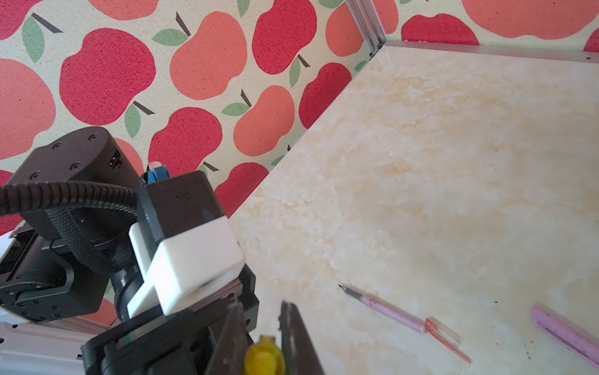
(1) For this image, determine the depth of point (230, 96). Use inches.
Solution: 25.2 inches.
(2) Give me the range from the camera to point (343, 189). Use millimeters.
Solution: 564 millimeters.
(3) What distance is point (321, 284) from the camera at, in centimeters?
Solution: 48.9 centimeters.
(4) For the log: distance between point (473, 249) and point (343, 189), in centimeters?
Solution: 22.0 centimeters.
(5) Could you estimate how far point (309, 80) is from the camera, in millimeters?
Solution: 735 millimeters.
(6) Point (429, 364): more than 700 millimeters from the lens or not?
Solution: No.
